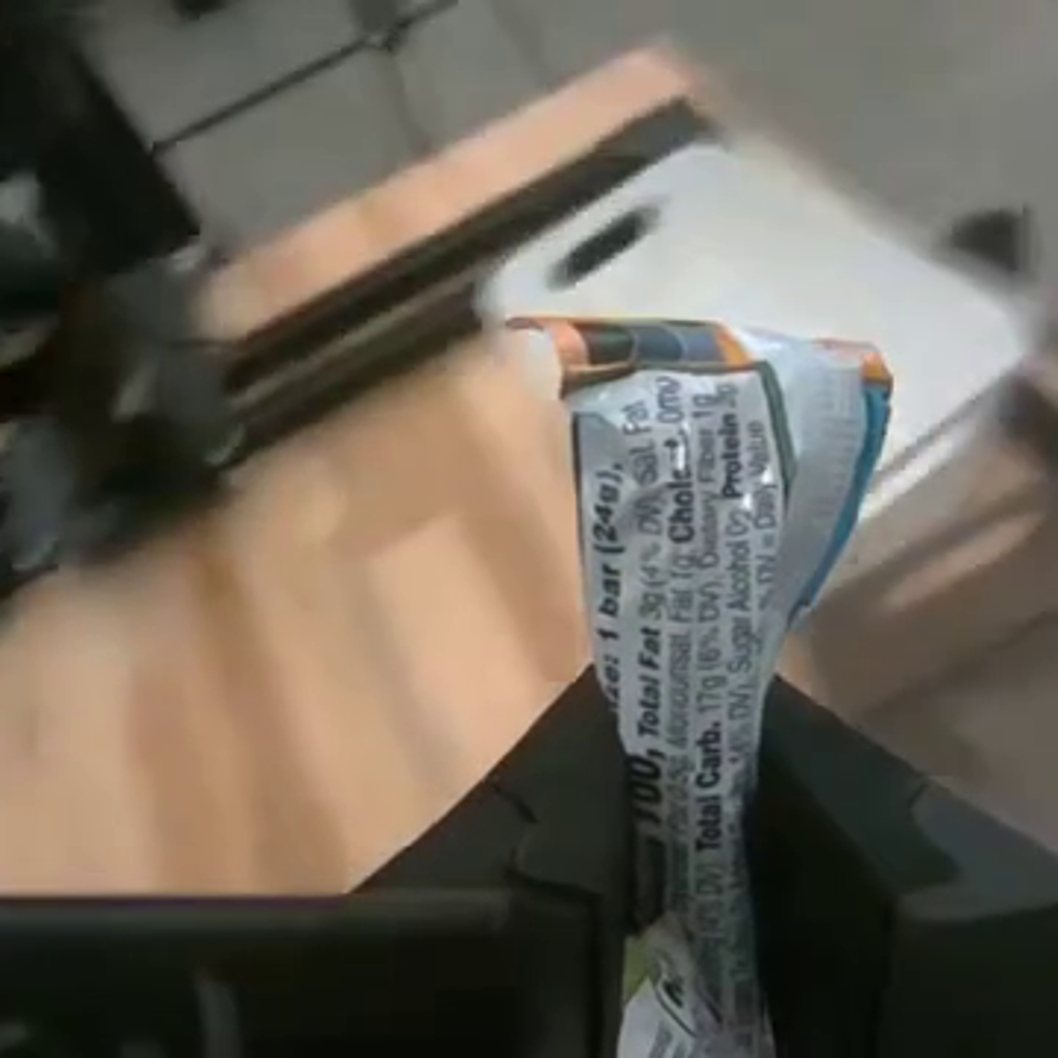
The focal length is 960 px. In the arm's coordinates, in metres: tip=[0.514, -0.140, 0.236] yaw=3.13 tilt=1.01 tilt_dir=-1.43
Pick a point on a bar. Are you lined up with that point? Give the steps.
Bar: pixel (712, 530)
Going straight down, the gripper lands at: (674, 696)
Gap right in the image ≈ 0.008 m
Gap up in the image ≈ 0.000 m
Image right, in the arm's axes = (cos(yaw), sin(yaw)) = (cos(3.13), sin(3.13)) = (-1.000, 0.012)
Image up, in the arm's axes = (-sin(yaw), cos(yaw)) = (-0.012, -1.000)
Move = gap right × image right + gap up × image up = 0.008 × (-1.000, 0.012) + 0.000 × (-0.012, -1.000) = (-0.008, 0.000) m
Target = tip + move = (0.514, -0.140) + (-0.008, 0.000) = (0.506, -0.140) m
Distance to move = √((-0.008)² + 0.000²) = 0.008 m
Lined up (within 0.02 m)? 0.008 < 0.02, so yes
